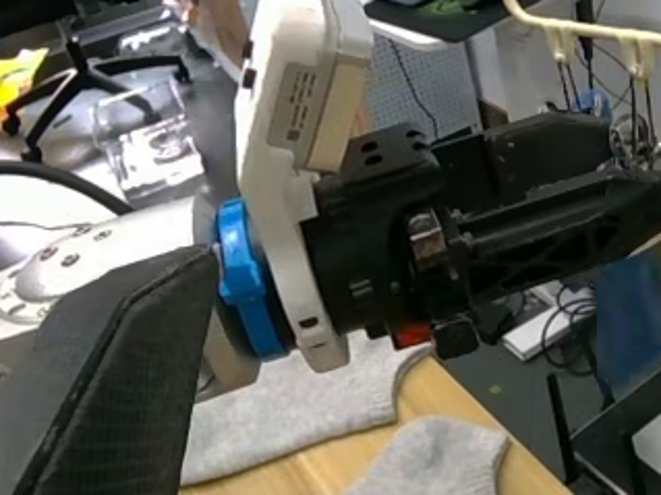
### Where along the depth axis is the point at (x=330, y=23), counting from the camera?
I'd say 184 millimetres.

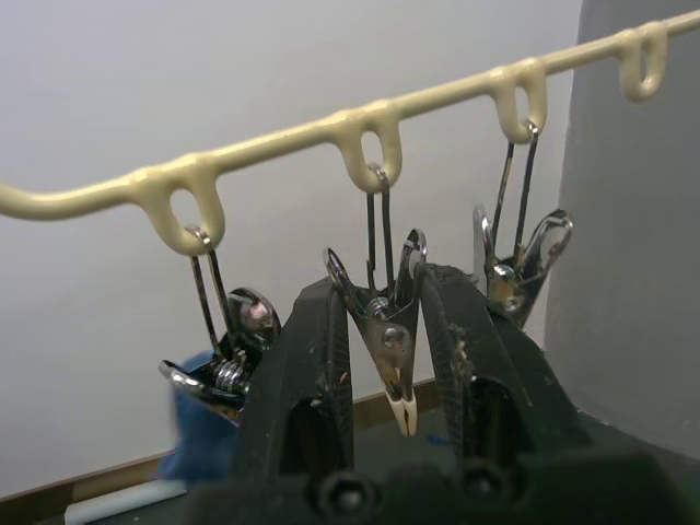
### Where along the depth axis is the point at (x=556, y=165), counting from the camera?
I'd say 793 millimetres.

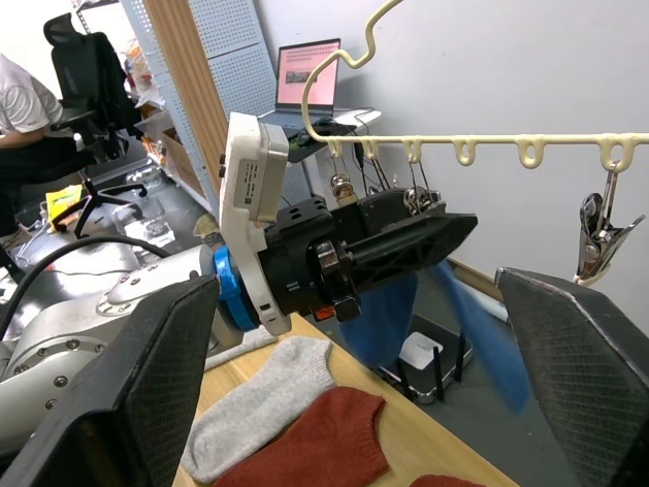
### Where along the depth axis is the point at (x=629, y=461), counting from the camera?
I'd say 62 millimetres.

